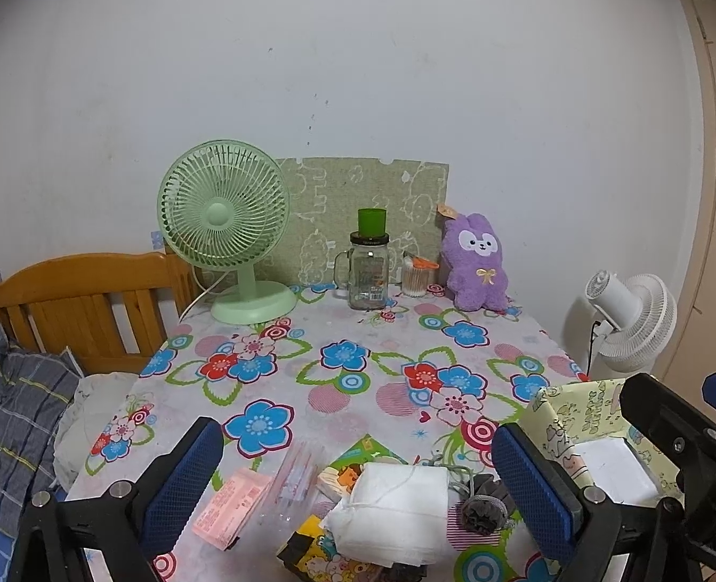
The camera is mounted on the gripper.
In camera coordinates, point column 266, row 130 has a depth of 24 in.
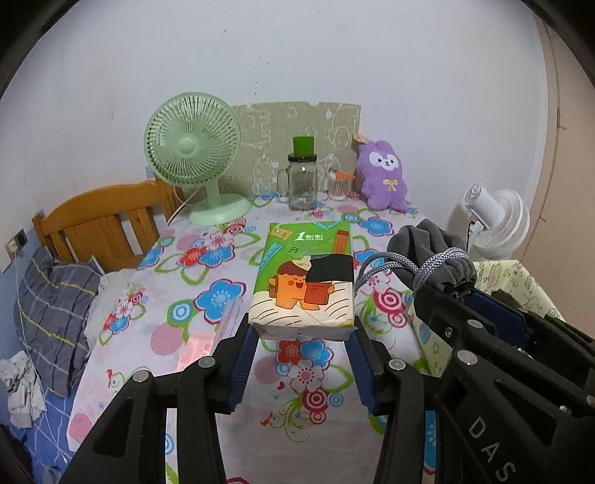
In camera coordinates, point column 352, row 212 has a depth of 22 in.
